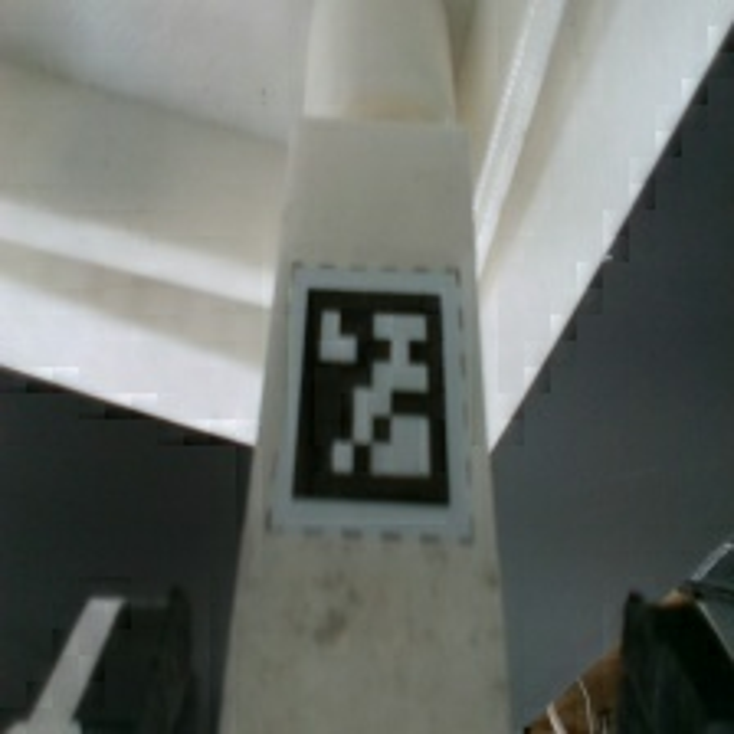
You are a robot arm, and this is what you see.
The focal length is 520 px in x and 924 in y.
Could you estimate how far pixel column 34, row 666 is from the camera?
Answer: Close to 30.1 cm.
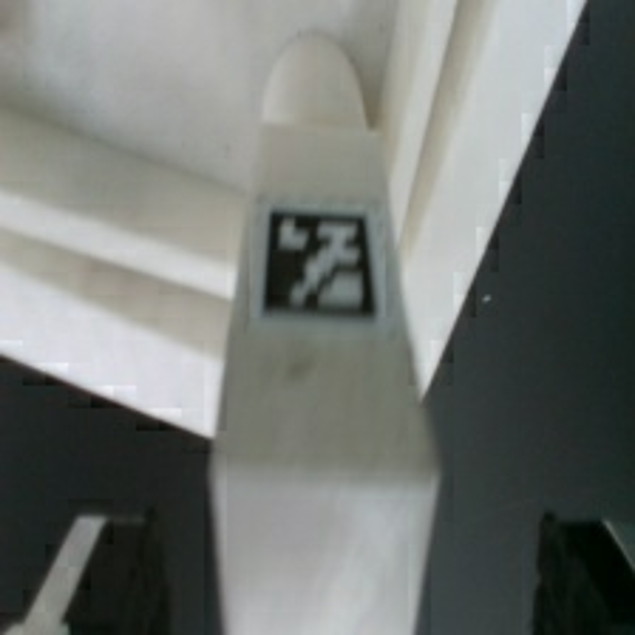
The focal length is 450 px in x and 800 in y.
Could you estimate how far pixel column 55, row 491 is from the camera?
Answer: Close to 20.1 cm.
